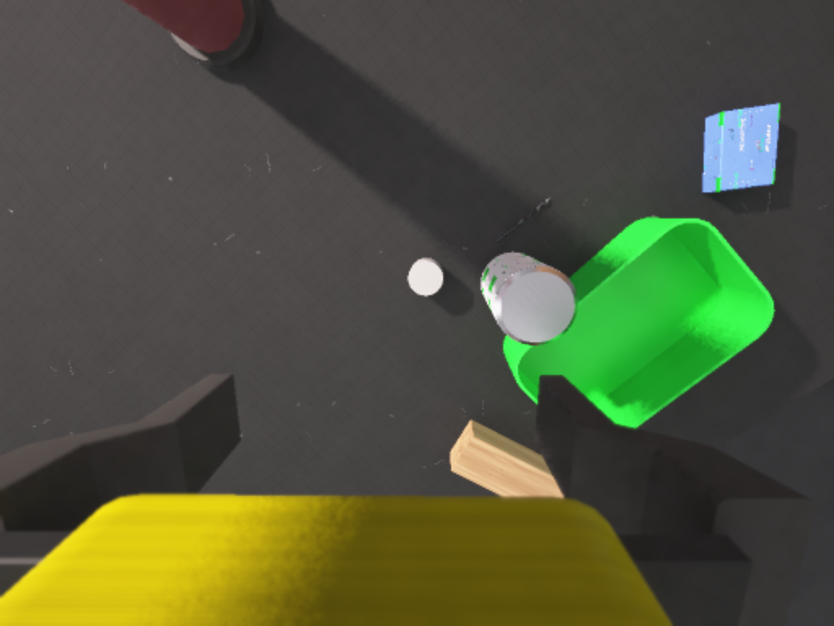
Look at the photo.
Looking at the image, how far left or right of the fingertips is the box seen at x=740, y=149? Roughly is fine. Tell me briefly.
Roughly 307 millimetres right for the box seen at x=740, y=149.

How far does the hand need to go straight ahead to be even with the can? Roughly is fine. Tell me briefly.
Still 194 millimetres.

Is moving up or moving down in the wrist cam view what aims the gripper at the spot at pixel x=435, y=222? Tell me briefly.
Should be up.

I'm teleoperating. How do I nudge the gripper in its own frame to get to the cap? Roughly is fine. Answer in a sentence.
Move 17 millimetres right, 1 millimetre up and 291 millimetres forward.

